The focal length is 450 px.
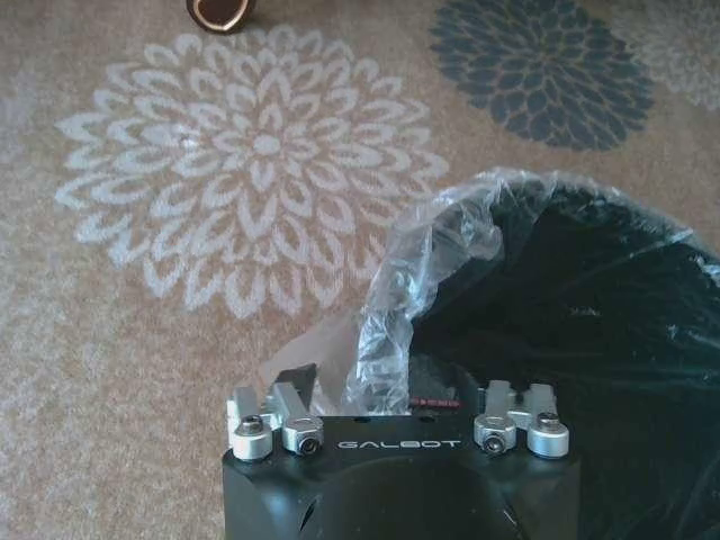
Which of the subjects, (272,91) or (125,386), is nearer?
(125,386)

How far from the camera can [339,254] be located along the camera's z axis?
48.8 centimetres

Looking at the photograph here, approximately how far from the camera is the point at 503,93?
0.649m

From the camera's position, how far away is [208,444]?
0.385m

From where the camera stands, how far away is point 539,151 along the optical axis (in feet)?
1.999

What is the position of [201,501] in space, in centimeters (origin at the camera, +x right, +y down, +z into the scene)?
(-13.3, 18.8, 36.6)

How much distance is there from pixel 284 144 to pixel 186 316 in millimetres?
240

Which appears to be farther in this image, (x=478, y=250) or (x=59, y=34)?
(x=59, y=34)

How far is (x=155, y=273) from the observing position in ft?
1.453

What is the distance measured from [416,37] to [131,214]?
1.594ft

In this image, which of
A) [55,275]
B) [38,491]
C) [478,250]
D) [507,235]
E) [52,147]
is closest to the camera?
[478,250]

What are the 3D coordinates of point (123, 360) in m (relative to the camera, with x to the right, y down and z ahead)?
(-0.218, 0.078, 0.403)

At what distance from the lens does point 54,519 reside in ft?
1.129

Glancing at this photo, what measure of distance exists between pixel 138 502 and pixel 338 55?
581 millimetres

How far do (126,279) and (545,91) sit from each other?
2.057 ft

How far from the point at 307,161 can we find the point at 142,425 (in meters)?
0.333

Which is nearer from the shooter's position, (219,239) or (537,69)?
(219,239)

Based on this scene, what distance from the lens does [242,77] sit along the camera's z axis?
576mm

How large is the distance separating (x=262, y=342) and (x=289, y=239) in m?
0.119

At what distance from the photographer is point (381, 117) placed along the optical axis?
0.587 m

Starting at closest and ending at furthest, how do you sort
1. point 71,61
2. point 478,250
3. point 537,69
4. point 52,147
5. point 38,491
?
point 478,250
point 38,491
point 52,147
point 71,61
point 537,69

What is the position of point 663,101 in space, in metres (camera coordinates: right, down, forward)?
(0.483, -0.279, 0.705)

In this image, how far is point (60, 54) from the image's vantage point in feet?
1.774
